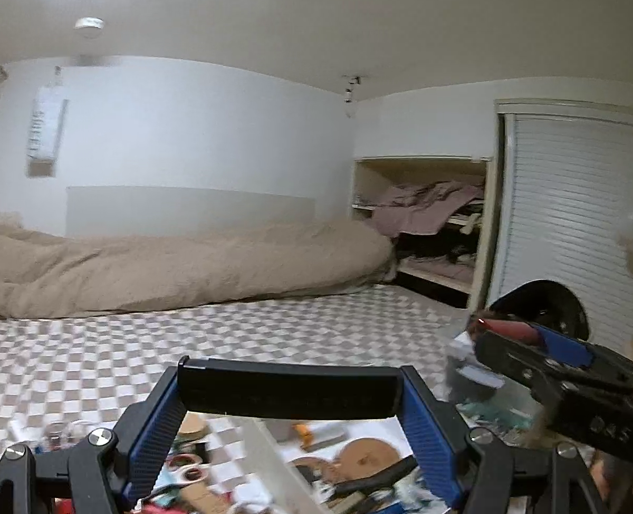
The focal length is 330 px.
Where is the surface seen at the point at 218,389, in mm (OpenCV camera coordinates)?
(-32, 43, 97)

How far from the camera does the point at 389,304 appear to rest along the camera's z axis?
4.038ft

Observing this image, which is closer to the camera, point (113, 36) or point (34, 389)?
point (34, 389)

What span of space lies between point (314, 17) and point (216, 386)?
1.135 m

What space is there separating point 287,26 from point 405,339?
1.110m

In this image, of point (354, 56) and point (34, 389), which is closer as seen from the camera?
point (34, 389)

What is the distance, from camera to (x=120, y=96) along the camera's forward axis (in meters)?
1.006

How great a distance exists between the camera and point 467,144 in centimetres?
119.3

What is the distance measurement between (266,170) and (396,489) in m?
1.316

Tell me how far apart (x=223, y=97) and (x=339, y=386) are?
1.416 m

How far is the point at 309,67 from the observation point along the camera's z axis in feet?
4.167

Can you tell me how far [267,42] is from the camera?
1.043m

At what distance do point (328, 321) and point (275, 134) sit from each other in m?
0.883

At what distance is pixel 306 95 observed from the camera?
147.0cm

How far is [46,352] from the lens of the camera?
1.888 ft

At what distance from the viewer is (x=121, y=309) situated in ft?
2.882

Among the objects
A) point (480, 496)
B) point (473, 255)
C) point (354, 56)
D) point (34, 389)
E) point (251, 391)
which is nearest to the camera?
point (480, 496)

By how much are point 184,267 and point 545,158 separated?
1345 mm

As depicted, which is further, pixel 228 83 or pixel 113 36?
pixel 228 83

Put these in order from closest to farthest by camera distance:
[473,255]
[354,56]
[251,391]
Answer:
[251,391]
[354,56]
[473,255]

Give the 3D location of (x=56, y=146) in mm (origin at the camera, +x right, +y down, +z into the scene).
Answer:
(-985, -462, 906)

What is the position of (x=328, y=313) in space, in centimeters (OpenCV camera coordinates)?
(4.4, 19.5, 111.8)

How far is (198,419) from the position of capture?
1.596 ft
